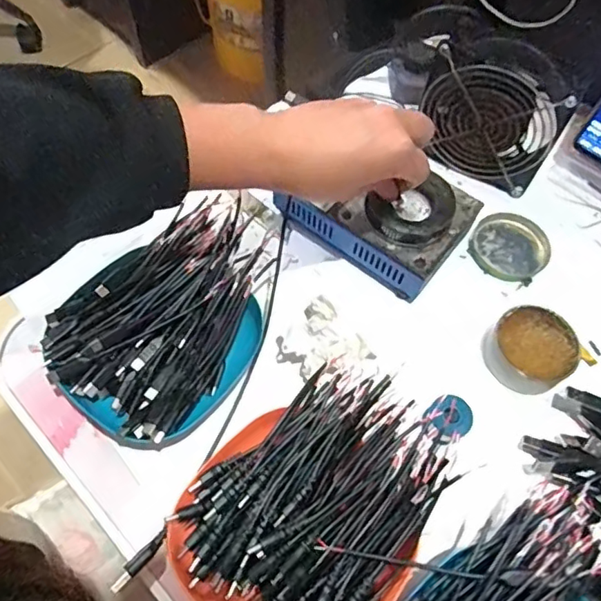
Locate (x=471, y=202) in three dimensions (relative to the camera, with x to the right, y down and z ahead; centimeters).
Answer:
(14.1, -8.1, 45.4)

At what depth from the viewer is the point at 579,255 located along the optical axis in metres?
0.484

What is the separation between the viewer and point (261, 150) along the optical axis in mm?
329

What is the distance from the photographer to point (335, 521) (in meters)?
0.341

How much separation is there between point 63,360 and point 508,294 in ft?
1.155

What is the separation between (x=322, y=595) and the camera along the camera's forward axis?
1.062 ft

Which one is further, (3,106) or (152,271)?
(152,271)

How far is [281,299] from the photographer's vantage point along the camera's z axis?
45.4 centimetres

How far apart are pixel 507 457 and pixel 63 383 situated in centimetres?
31.7

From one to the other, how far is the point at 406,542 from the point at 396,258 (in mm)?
205

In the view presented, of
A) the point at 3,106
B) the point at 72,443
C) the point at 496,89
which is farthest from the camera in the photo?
the point at 496,89

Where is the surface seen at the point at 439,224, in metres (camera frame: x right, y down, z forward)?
(0.106, -0.058, 0.421)

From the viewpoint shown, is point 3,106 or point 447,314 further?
point 447,314

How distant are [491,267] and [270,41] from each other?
0.597 m

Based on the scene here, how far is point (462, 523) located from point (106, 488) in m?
0.245

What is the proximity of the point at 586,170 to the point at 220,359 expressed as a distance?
0.385 meters

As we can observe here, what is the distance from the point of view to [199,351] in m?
0.404

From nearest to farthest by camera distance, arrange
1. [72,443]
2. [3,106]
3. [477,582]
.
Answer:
[3,106] → [477,582] → [72,443]

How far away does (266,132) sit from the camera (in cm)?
33.2

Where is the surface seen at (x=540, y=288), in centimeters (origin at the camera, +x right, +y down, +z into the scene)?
(20.3, -1.0, 46.7)

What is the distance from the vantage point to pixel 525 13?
0.581 metres

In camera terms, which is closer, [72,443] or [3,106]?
[3,106]

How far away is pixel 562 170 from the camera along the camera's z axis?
53.4cm
